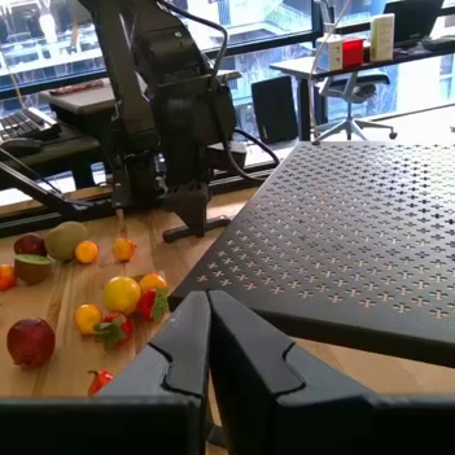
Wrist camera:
Query: Which direction, right or left in the image, do you nudge the red strawberry near 114,329 to move it nearer the fruit near 30,337?
Result: Left
Query: If the fruit near 30,337 stays put and the red strawberry near 114,329 is nudged so they touch, which way is the red strawberry near 114,329 nudged, left or right, as the camera sees it?
Result: Left
